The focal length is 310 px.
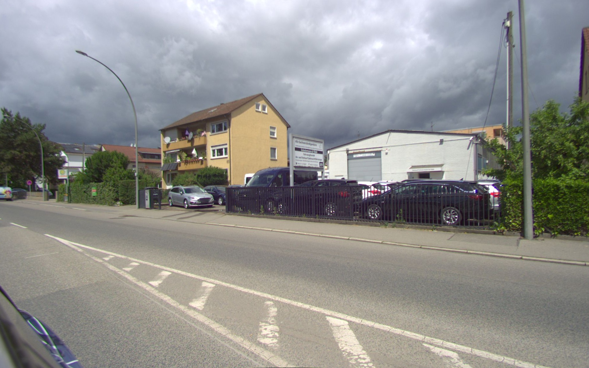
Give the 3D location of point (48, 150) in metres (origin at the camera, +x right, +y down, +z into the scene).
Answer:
(-35.90, -4.68, 45.61)

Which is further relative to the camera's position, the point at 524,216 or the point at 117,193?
the point at 117,193

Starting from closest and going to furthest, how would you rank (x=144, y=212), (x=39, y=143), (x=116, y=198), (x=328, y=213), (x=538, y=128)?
(x=538, y=128) → (x=328, y=213) → (x=144, y=212) → (x=116, y=198) → (x=39, y=143)

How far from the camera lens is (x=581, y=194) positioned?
7364mm

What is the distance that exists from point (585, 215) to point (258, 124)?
3241 centimetres

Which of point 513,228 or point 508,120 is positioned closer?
point 513,228

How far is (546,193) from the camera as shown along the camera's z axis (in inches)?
306

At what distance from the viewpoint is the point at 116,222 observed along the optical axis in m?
14.1

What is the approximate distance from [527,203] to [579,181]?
3.76ft

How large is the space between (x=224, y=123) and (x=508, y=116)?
2916cm

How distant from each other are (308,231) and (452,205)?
452 cm

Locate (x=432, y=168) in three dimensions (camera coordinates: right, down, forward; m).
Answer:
(12.75, -1.29, 27.36)

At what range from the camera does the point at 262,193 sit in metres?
14.1

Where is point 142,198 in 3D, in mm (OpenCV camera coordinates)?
(-10265, 1081, 21318)

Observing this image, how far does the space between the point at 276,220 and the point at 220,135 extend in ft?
78.9

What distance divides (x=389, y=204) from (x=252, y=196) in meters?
6.94

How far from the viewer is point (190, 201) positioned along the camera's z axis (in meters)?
19.6

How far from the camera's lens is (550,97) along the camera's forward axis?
8.00m

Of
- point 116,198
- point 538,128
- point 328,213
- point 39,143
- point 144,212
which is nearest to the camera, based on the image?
point 538,128

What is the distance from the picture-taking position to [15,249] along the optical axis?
7587 mm

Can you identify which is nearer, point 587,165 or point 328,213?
point 587,165

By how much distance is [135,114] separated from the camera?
21734mm

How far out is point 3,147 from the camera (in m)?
43.6
